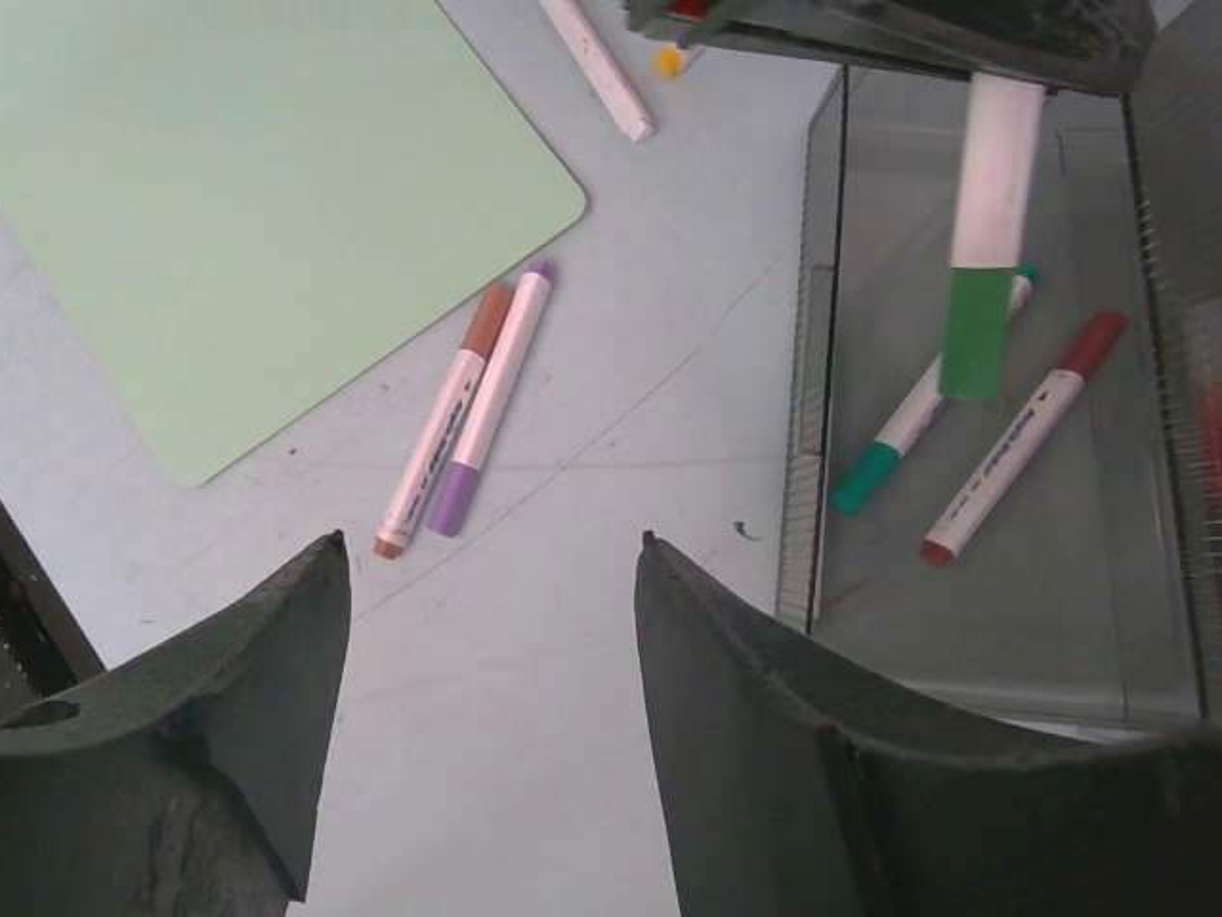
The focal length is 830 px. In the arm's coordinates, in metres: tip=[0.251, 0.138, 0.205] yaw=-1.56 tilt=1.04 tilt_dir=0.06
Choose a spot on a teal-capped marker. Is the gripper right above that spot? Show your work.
Teal-capped marker: pixel (917, 411)
Going straight down, the gripper lands at: (526, 570)
Gap right in the picture: about 0.156 m
Gap up in the picture: about 0.061 m
Picture right, in the arm's axes = (cos(yaw), sin(yaw)) = (cos(-1.56), sin(-1.56)) = (0.011, -1.000)
Picture up, in the arm's axes = (-sin(yaw), cos(yaw)) = (1.000, 0.011)
Move = gap right * picture right + gap up * picture up = 0.156 * (0.011, -1.000) + 0.061 * (1.000, 0.011) = (0.063, -0.155) m
Goal = tip + move = (0.251, 0.138) + (0.063, -0.155) = (0.314, -0.017) m
Length of the move = sqrt(0.063^2 + (-0.155)^2) = 0.167 m
Lined up (within 0.02 m)? 0.167 >= 0.02, so no
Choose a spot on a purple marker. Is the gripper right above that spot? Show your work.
Purple marker: pixel (461, 476)
Going straight down, the gripper lands at: (526, 570)
Gap right in the picture: about -0.026 m
Gap up in the picture: about 0.037 m
Picture right, in the arm's axes = (cos(yaw), sin(yaw)) = (cos(-1.56), sin(-1.56)) = (0.011, -1.000)
Picture up, in the arm's axes = (-sin(yaw), cos(yaw)) = (1.000, 0.011)
Move = gap right * picture right + gap up * picture up = -0.026 * (0.011, -1.000) + 0.037 * (1.000, 0.011) = (0.037, 0.026) m
Goal = tip + move = (0.251, 0.138) + (0.037, 0.026) = (0.288, 0.164) m
Length of the move = sqrt(0.037^2 + 0.026^2) = 0.045 m
Lined up (within 0.02 m)? 0.045 >= 0.02, so no
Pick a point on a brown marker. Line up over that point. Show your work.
Brown marker: pixel (449, 409)
Going straight down, the gripper lands at: (526, 570)
Gap right in the picture: about -0.031 m
Gap up in the picture: about 0.065 m
Picture right, in the arm's axes = (cos(yaw), sin(yaw)) = (cos(-1.56), sin(-1.56)) = (0.011, -1.000)
Picture up, in the arm's axes = (-sin(yaw), cos(yaw)) = (1.000, 0.011)
Move = gap right * picture right + gap up * picture up = -0.031 * (0.011, -1.000) + 0.065 * (1.000, 0.011) = (0.065, 0.032) m
Goal = tip + move = (0.251, 0.138) + (0.065, 0.032) = (0.316, 0.170) m
Length of the move = sqrt(0.065^2 + 0.032^2) = 0.072 m
Lined up already (within 0.02 m)? 0.072 >= 0.02, so no
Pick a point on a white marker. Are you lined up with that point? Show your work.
White marker: pixel (1056, 392)
Going straight down, the gripper lands at: (526, 570)
Gap right in the picture: about 0.209 m
Gap up in the picture: about 0.069 m
Picture right, in the arm's axes = (cos(yaw), sin(yaw)) = (cos(-1.56), sin(-1.56)) = (0.011, -1.000)
Picture up, in the arm's axes = (-sin(yaw), cos(yaw)) = (1.000, 0.011)
Move = gap right * picture right + gap up * picture up = 0.209 * (0.011, -1.000) + 0.069 * (1.000, 0.011) = (0.071, -0.208) m
Goal = tip + move = (0.251, 0.138) + (0.071, -0.208) = (0.322, -0.070) m
Length of the move = sqrt(0.071^2 + (-0.208)^2) = 0.220 m
Lined up (within 0.02 m)? 0.220 >= 0.02, so no
